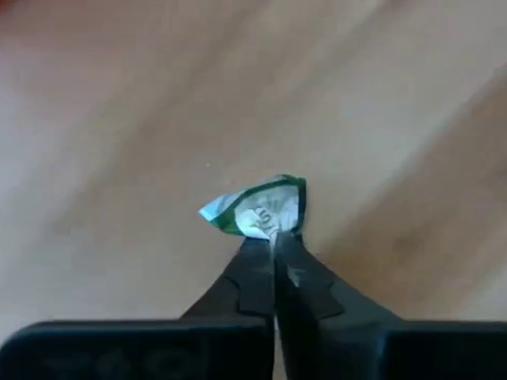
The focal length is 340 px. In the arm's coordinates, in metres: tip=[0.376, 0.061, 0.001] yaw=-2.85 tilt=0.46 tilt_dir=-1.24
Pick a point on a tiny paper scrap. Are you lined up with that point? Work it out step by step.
Tiny paper scrap: at (262, 211)
Going straight down, the gripper lands at: (273, 252)
Offset right in the picture ≈ -0.005 m
Offset up in the picture ≈ 0.013 m
Picture right, in the arm's axes = (cos(yaw), sin(yaw)) = (cos(-2.85), sin(-2.85)) = (-0.958, -0.287)
Picture up, in the arm's axes = (-sin(yaw), cos(yaw)) = (0.287, -0.958)
Move = offset right × picture right + offset up × picture up = -0.005 × (-0.958, -0.287) + 0.013 × (0.287, -0.958) = (0.009, -0.011) m
New position = tip + move = (0.376, 0.061) + (0.009, -0.011) = (0.385, 0.050) m
Distance to move = √(0.009² + (-0.011)²) = 0.014 m
Lined up (within 0.02 m)? 0.014 < 0.02, so yes
